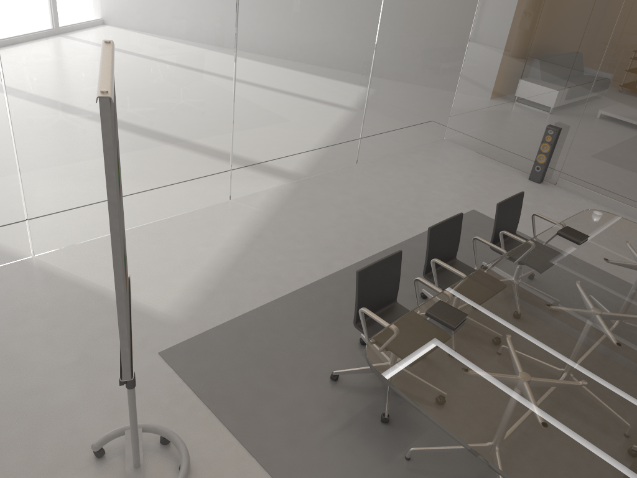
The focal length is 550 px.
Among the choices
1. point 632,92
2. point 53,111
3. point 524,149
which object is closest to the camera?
point 53,111

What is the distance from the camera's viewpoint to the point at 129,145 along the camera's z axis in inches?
176

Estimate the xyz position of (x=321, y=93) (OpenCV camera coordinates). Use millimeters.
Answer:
(36, -1516, 5757)

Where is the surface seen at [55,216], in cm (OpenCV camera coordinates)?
(-206, -17, 431)

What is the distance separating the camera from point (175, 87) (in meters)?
4.54

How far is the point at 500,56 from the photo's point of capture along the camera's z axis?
6951 millimetres

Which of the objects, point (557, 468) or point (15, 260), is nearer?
point (557, 468)

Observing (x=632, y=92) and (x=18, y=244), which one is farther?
(x=632, y=92)

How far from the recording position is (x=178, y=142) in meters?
4.80

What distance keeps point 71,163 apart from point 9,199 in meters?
0.50

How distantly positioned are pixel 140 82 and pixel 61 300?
1.76m

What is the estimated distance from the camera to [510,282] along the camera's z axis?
3.49m

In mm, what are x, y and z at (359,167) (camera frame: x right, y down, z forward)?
(490, -857, 6634)

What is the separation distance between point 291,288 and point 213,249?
32.7 inches

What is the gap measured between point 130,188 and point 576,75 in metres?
5.08

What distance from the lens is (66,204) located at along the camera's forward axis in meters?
4.33

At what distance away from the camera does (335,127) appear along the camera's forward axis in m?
6.15

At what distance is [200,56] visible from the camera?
4.57 meters

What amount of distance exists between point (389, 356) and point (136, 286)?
2.24 m

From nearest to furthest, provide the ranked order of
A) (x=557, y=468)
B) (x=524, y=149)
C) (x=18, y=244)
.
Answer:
(x=557, y=468), (x=18, y=244), (x=524, y=149)

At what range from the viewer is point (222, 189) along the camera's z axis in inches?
212

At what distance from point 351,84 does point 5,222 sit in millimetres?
3644
